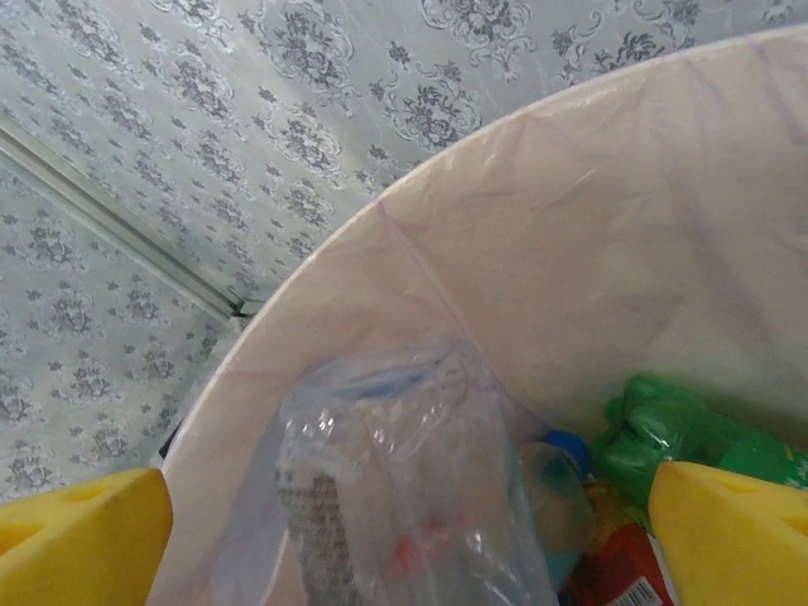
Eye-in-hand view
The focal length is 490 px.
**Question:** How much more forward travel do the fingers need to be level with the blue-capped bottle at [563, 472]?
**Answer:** about 11.1 cm

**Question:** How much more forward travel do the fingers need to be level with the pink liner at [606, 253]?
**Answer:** about 11.6 cm

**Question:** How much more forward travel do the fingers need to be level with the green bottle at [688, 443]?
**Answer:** about 11.3 cm

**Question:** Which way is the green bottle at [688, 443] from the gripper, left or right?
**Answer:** right

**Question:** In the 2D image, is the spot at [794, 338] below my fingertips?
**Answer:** no

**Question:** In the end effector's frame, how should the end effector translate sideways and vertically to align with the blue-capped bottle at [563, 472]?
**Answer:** right by 7.6 cm and down by 10.4 cm

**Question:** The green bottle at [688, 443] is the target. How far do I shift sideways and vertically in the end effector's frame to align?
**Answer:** right by 13.5 cm and down by 8.9 cm

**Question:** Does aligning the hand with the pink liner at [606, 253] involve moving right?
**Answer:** yes

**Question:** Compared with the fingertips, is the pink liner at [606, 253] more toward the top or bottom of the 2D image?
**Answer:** top

